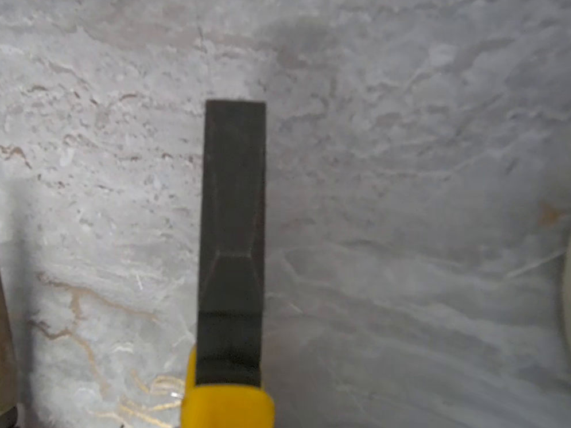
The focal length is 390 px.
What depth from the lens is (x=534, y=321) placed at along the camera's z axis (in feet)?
0.289

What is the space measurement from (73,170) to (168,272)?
42mm

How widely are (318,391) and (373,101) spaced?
0.066 meters

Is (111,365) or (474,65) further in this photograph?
(111,365)

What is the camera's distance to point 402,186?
92 millimetres

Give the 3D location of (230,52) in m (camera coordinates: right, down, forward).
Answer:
(-0.015, -0.038, 0.099)

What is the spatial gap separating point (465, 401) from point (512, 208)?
4.0 centimetres

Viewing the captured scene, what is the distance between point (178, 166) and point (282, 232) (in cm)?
3.3

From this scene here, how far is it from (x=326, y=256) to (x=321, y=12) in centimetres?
5.3

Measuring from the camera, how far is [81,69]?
0.108 metres

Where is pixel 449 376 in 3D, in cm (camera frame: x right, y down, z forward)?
(3.6, 3.4, 9.1)

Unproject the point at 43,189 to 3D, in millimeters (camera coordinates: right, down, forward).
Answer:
(-77, -7, 112)

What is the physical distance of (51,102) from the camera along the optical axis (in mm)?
110

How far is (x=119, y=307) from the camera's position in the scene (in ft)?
0.352

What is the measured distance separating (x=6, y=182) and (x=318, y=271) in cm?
10.3

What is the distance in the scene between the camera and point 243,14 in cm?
9.9

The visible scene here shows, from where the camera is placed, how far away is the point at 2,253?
11.5 cm

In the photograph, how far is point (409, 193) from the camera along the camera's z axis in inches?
3.60

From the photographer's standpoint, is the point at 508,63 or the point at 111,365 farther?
the point at 111,365

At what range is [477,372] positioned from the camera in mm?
90
